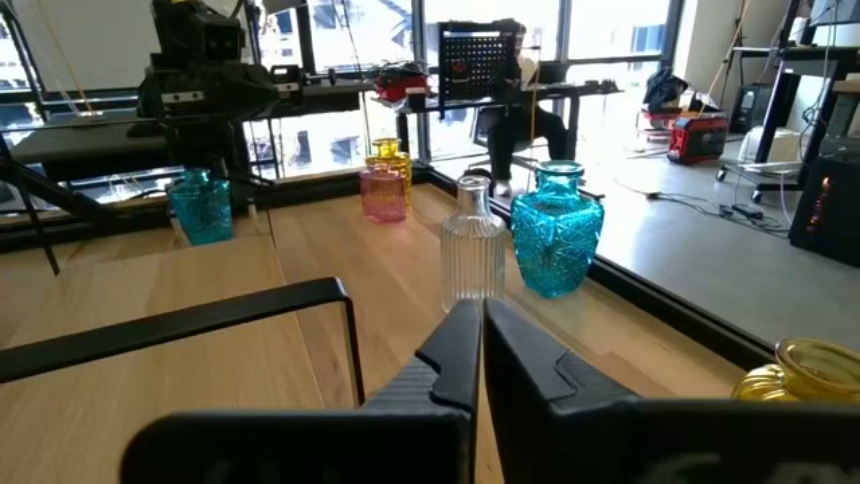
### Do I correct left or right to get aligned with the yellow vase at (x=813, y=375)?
right

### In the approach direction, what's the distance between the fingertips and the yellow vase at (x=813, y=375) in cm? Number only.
5.5

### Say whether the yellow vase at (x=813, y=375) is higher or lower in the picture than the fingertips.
lower

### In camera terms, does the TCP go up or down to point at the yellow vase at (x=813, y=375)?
down

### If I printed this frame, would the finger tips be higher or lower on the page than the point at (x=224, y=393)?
higher

